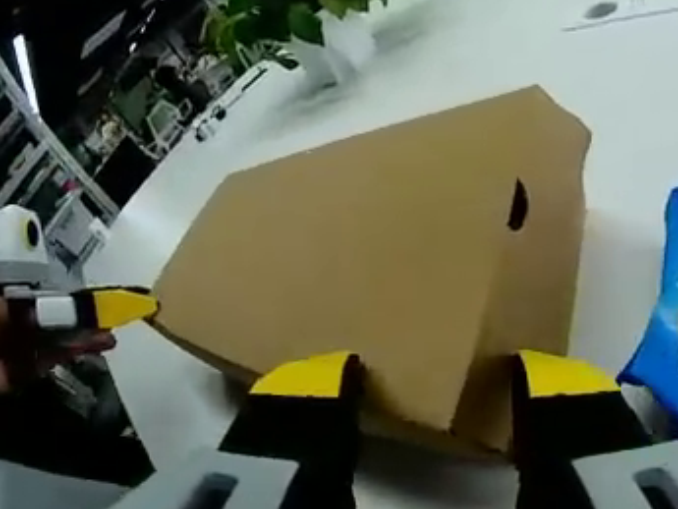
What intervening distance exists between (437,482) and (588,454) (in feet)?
0.467

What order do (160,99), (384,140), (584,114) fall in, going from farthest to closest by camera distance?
(160,99) > (584,114) > (384,140)

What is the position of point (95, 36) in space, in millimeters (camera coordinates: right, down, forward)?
(-3868, -2886, 4794)

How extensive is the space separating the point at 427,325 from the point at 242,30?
0.630 metres

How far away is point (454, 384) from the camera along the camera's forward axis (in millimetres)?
105

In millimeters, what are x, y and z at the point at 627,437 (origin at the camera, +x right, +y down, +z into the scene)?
(53, 40, 62)

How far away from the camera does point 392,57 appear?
60.4cm

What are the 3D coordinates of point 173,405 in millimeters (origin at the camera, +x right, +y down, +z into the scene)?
(-172, 157, 380)

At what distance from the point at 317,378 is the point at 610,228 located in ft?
0.601

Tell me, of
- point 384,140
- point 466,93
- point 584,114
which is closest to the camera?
point 384,140

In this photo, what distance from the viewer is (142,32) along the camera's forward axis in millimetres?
5312

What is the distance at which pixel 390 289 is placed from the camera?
140 mm

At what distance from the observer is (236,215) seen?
279 mm

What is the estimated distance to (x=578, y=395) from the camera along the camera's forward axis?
7.9 centimetres

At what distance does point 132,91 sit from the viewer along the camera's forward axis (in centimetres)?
542.4

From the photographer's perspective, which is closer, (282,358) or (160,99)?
(282,358)

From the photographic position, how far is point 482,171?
14.2cm

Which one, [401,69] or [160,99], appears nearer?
[401,69]

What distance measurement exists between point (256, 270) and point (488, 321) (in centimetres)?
13.4

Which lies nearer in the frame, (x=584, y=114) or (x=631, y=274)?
(x=631, y=274)

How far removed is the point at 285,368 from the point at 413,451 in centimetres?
12.5

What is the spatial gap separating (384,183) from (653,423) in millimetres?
159

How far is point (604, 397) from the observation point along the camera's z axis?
0.076 meters
